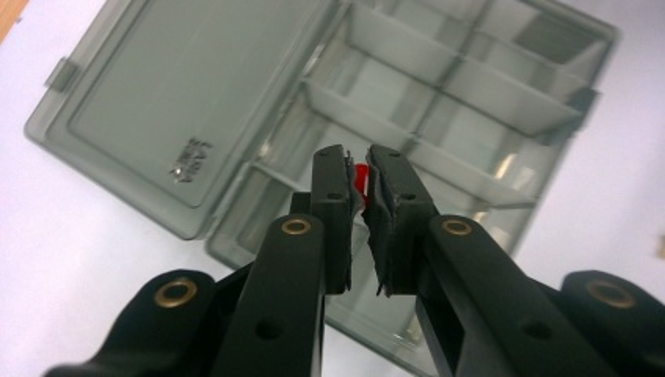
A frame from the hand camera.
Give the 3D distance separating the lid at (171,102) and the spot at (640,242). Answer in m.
Looks like 0.294 m.
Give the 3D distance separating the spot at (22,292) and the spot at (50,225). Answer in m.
Looks like 0.043 m.
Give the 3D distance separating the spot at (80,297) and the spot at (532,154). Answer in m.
Looks like 0.285 m.
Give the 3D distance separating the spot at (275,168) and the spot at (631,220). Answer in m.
Looks like 0.213 m.
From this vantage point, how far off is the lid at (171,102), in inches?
Depth: 8.3 in.
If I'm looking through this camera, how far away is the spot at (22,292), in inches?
Maybe 8.0 in.
